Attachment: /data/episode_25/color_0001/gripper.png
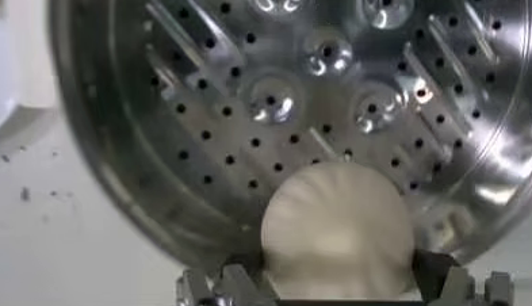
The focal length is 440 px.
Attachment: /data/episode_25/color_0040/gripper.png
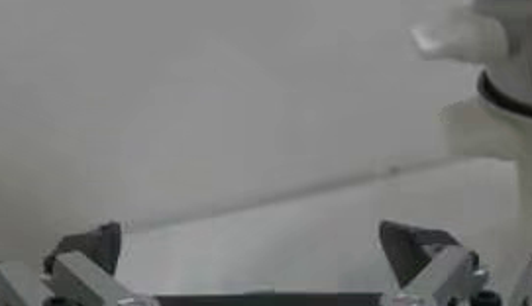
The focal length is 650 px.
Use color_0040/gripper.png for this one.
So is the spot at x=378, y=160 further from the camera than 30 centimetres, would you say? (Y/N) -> Y.
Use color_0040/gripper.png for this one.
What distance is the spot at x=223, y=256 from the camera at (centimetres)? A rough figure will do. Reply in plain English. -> Around 63 centimetres.
